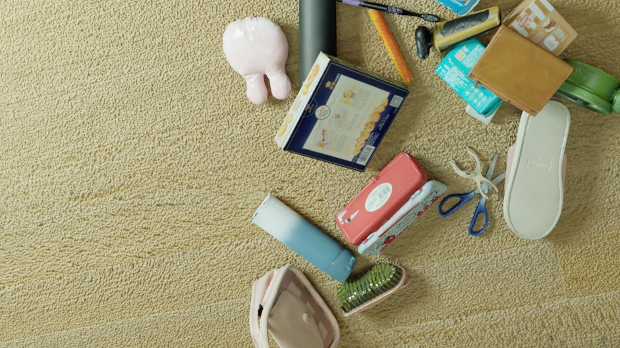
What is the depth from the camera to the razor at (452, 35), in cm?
100.5
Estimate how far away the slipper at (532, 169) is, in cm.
108.2
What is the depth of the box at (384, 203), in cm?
114.0
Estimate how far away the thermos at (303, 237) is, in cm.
116.3
